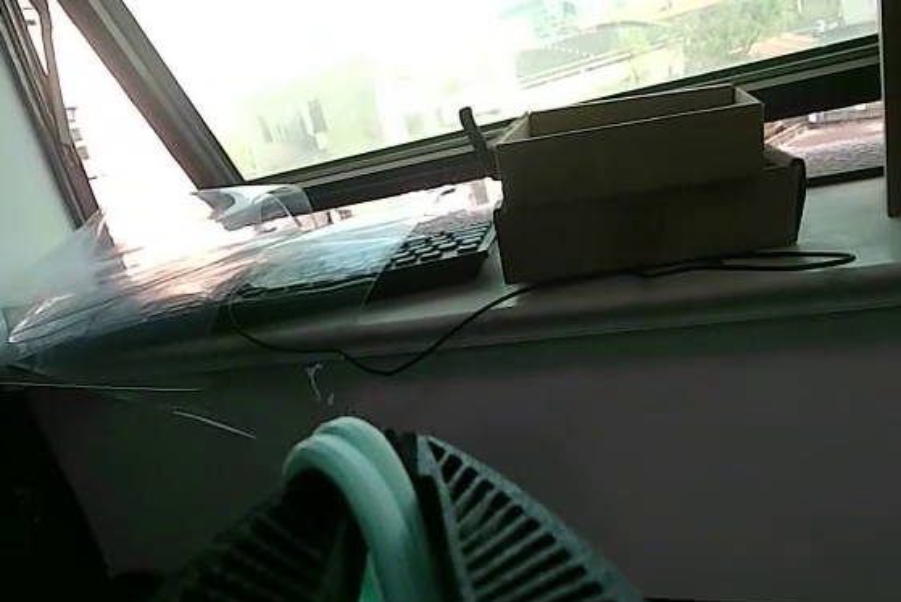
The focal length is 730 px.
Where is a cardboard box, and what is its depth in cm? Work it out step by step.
Location: (610, 149)
Edges: (496, 165), (762, 126)
Apparent size = sqrt((762 - 496)^2 + (165 - 126)^2) = 269 px
Actual size ≈ 14.6 cm
Depth = focal length * actual size / apparent size = 730 * 14.6 / 269 = 39.6 cm
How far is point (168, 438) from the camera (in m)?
0.648
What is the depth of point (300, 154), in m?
0.925
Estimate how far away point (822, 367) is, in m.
0.415
